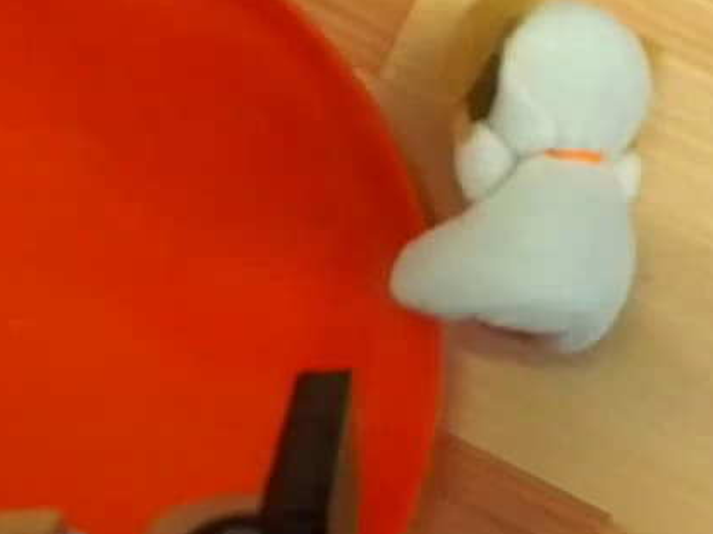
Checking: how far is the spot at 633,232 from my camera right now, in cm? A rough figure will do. 25 centimetres
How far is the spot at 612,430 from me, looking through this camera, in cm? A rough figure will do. 27 centimetres
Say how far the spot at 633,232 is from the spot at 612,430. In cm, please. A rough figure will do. 4 centimetres
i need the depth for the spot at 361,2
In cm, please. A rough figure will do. 27 centimetres
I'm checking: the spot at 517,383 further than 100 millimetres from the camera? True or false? True
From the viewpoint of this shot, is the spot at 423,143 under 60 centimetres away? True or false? True
